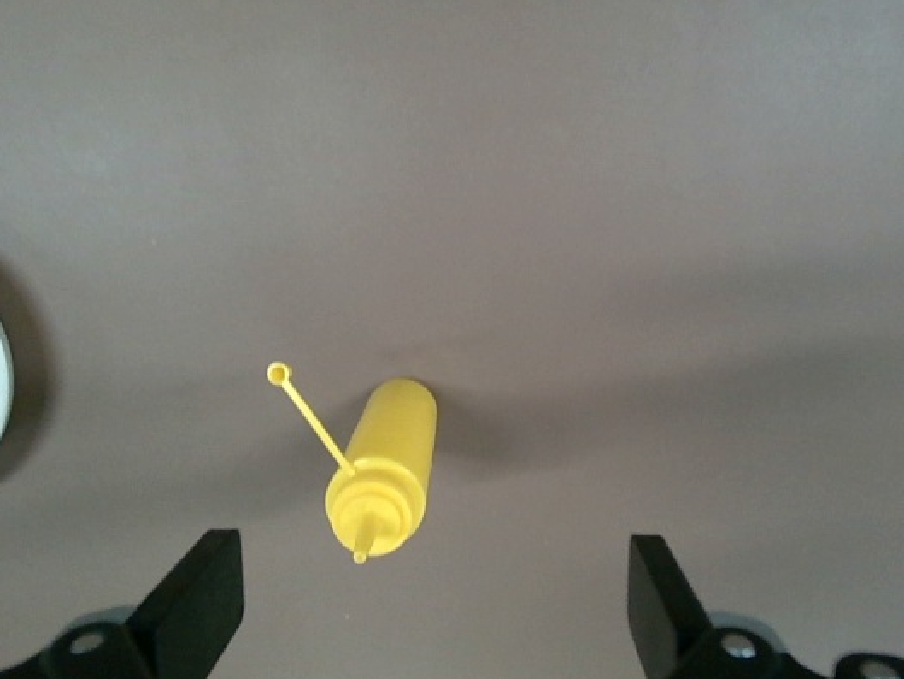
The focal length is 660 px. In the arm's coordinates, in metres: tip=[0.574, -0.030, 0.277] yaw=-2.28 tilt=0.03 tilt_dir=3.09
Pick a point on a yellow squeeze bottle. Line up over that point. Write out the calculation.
Yellow squeeze bottle: pixel (375, 498)
Spot straight below the gripper: (456, 340)
Gap right in the image ≈ -0.036 m
Gap up in the image ≈ -0.044 m
Image right, in the arm's axes = (cos(yaw), sin(yaw)) = (cos(-2.28), sin(-2.28)) = (-0.651, -0.759)
Image up, in the arm's axes = (-sin(yaw), cos(yaw)) = (0.759, -0.651)
Move = gap right × image right + gap up × image up = -0.036 × (-0.651, -0.759) + (-0.044) × (0.759, -0.651) = (-0.010, 0.056) m
Goal = tip + move = (0.574, -0.030) + (-0.010, 0.056) = (0.564, 0.026) m
Length of the move = √((-0.010)² + 0.056²) = 0.057 m
Already lined up (within 0.02 m)? 0.057 ≥ 0.02, so no
